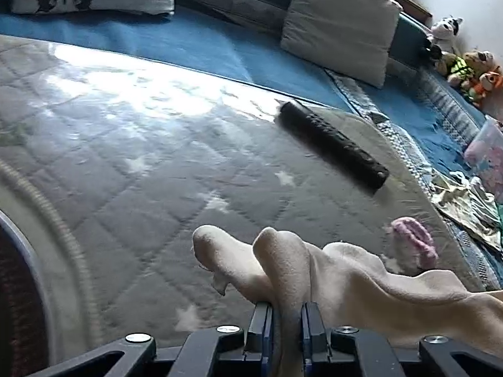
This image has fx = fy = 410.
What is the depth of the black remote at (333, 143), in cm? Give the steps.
Real size ≈ 16.6 cm
Endpoints: (282, 105), (384, 182)
Apparent size = √((384 - 282)² + (182 - 105)²) = 128 px
Distance = focal length · real size / apparent size = 410 · 16.6 / 128 = 53.2 cm
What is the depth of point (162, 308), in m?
0.263
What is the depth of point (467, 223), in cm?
138.6
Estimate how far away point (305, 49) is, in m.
1.769
